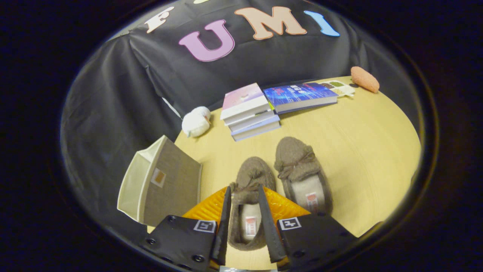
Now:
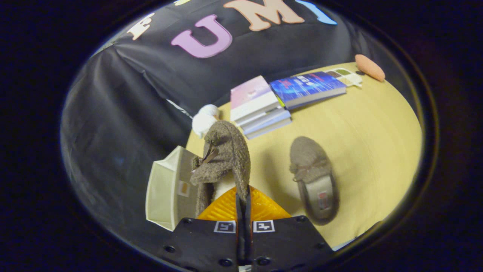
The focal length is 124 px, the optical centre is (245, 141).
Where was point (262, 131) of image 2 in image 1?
[249, 133]
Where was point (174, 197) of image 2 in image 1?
[145, 184]
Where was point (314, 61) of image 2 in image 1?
[310, 72]
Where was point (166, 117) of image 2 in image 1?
[158, 114]
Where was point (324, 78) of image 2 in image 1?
[316, 88]
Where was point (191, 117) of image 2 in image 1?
[182, 118]
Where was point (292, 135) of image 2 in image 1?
[279, 137]
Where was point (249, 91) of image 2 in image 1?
[243, 95]
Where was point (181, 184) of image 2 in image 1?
[156, 172]
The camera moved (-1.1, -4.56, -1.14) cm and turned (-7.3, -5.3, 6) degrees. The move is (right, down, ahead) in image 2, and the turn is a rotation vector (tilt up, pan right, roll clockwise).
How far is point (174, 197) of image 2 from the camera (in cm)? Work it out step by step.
In image 1: (145, 184)
Lens distortion: too large to triangulate
Estimated depth ≈ 19.7 cm
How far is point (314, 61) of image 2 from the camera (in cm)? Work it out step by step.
In image 1: (310, 72)
Lens distortion: too large to triangulate
Estimated depth ≈ 50.6 cm
